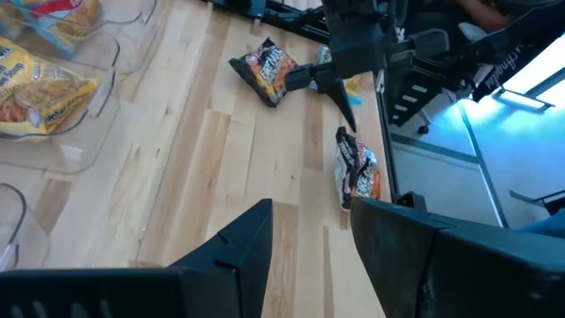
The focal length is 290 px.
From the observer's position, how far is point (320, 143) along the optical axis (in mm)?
549

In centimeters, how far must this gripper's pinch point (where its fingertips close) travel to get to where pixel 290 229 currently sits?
34.2

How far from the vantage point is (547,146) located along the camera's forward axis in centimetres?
281.6

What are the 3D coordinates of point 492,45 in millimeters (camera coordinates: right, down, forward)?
(574, -322, 783)

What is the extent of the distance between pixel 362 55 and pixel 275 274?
0.987 ft

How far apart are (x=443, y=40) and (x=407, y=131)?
215.5cm

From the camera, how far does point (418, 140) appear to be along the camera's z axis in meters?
2.29

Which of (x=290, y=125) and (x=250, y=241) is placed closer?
(x=250, y=241)

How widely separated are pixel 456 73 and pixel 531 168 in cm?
247.0

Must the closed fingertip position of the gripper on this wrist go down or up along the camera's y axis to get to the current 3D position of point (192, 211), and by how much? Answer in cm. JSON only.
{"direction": "down", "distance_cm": 5.1}

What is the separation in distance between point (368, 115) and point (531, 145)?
308.8 cm

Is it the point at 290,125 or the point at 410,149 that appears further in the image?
the point at 410,149

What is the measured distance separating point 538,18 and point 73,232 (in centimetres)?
112.0

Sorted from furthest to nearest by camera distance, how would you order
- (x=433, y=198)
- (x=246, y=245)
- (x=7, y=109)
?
(x=433, y=198), (x=7, y=109), (x=246, y=245)

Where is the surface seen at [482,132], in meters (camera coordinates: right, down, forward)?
(1.864, -0.272, 2.676)

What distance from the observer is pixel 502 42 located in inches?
30.63

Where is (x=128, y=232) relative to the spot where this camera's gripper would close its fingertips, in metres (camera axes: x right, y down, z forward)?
(-0.210, 0.071, 0.252)

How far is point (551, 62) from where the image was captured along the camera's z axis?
2.97 m

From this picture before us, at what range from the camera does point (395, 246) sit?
0.07 m

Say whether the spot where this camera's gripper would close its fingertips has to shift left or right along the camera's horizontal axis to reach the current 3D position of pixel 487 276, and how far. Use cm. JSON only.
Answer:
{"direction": "right", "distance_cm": 2.2}

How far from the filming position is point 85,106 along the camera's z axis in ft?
1.39

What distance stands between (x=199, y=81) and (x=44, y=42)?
0.24 meters

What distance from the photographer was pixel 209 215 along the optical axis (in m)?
0.41

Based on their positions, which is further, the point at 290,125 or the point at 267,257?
the point at 290,125

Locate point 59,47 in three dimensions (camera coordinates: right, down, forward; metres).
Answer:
(-0.359, -0.182, 0.450)

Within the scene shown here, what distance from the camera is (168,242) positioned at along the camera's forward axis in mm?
372

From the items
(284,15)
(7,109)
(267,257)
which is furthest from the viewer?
(284,15)
